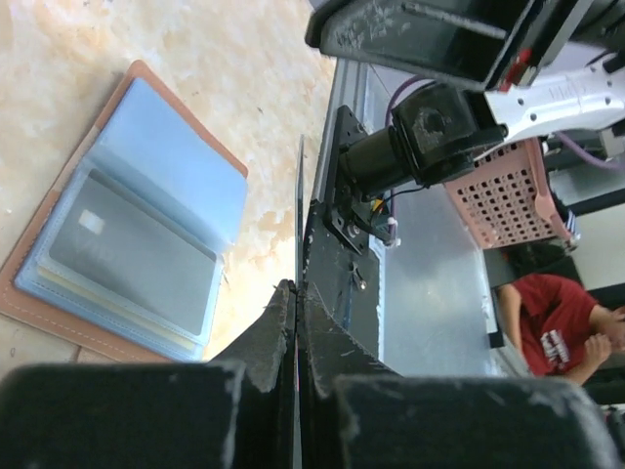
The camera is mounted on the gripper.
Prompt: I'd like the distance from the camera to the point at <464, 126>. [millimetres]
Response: Estimated at 377 mm.

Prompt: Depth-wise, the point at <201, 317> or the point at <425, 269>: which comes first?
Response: It's the point at <201, 317>.

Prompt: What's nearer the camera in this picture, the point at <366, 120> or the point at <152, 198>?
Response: That would be the point at <152, 198>.

